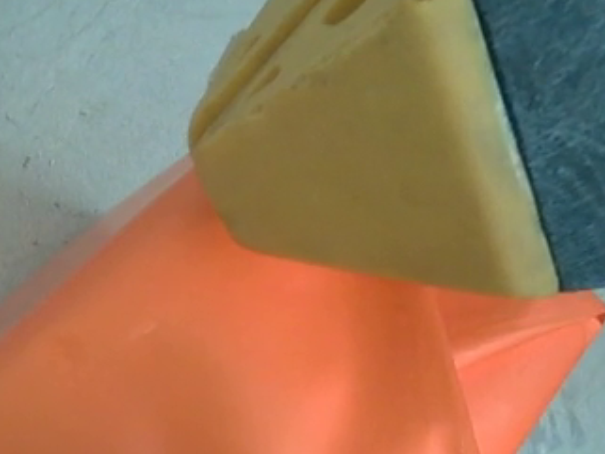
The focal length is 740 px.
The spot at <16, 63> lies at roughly 24.4 centimeters from the camera.
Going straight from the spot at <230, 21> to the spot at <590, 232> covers 23.8 centimeters.
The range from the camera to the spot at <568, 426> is 34.7 centimeters.
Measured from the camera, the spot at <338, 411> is 10.1 centimeters away.
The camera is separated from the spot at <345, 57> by 7.1 centimeters.
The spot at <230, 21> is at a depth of 29.2 centimeters.
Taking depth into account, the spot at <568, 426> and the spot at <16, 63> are 28.4 centimeters apart.
